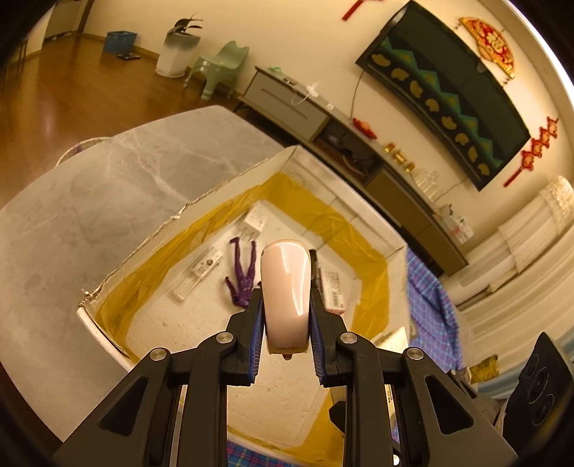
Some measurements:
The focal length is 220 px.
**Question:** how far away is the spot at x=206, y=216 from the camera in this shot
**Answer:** ~175mm

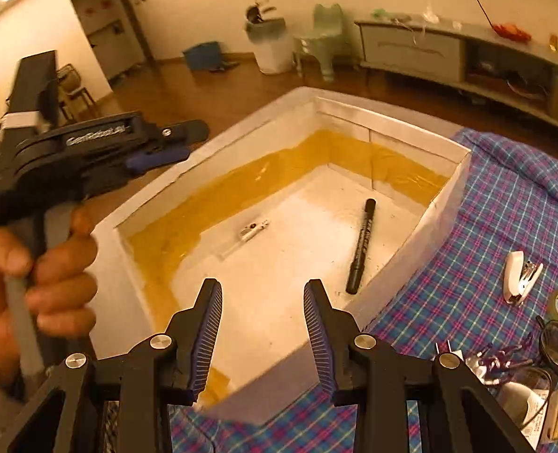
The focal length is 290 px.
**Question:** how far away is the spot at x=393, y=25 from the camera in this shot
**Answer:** ~1155mm

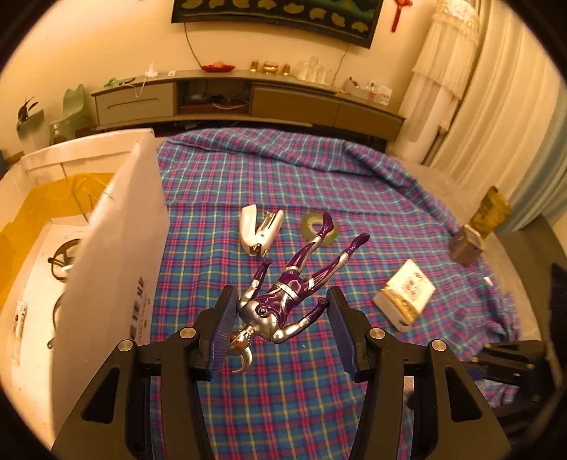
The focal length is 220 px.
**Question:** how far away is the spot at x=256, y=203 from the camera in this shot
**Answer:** ~276mm

